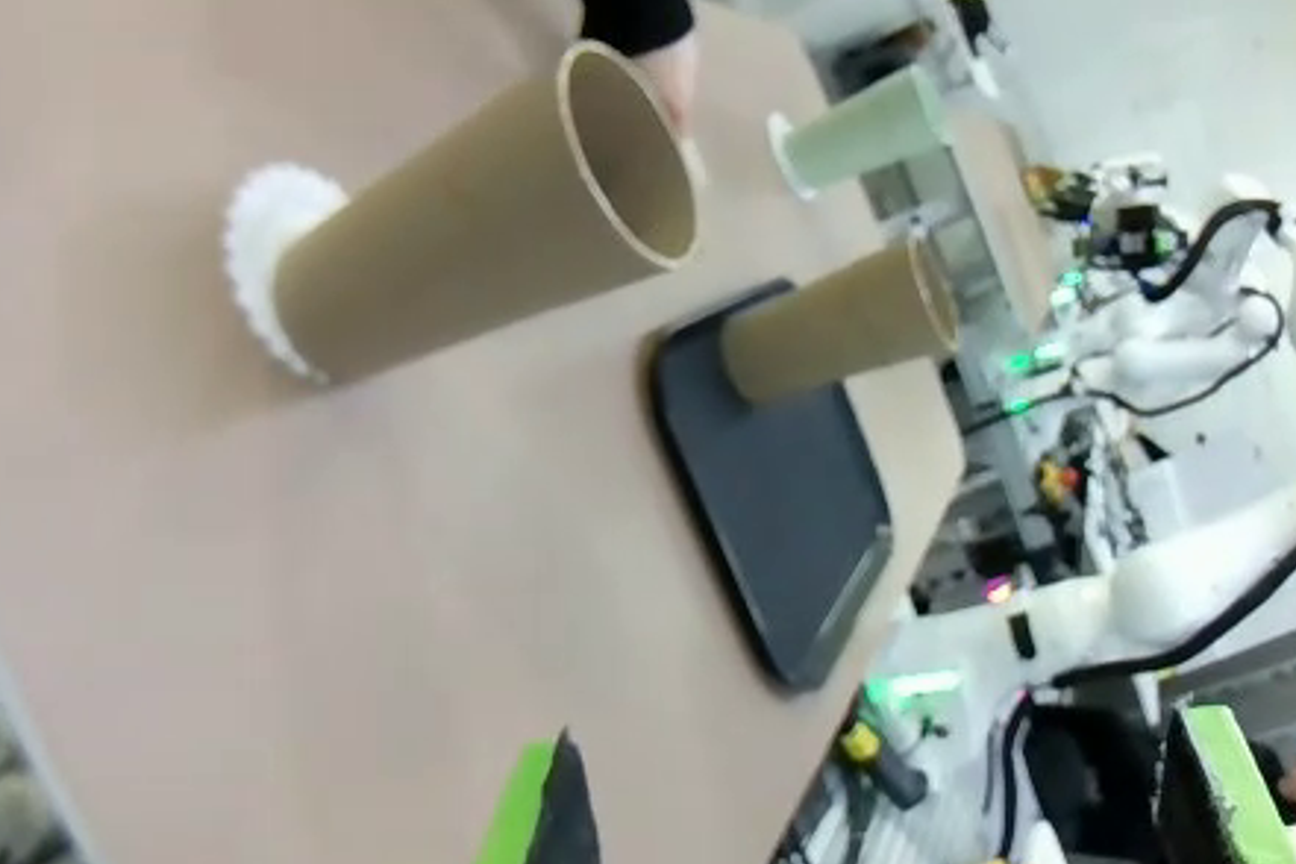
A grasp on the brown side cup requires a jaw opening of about 7.4 cm.
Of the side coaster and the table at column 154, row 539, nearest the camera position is the table.
